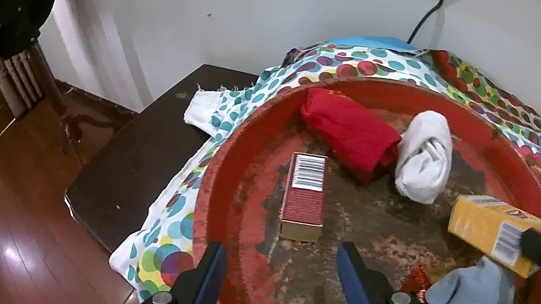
* **breadth of the dark red box (cm):** 2.8
* **which farther the foil wrapper or the rolled red sock seen at column 350, row 137:** rolled red sock
* **distance the rolled white sock seen at column 422, row 158 to the round red tray seen at column 207, row 215 (cm):** 15.9
* **Euclidean distance the rolled red sock seen at column 350, row 137 to the dark red box seen at column 305, row 197 (cm):** 6.4
* **the dark red box length (cm):** 6.8
* **the grey-blue sock seen at column 472, row 288 → the foil wrapper seen at column 415, row 275 length (cm):** 4.4
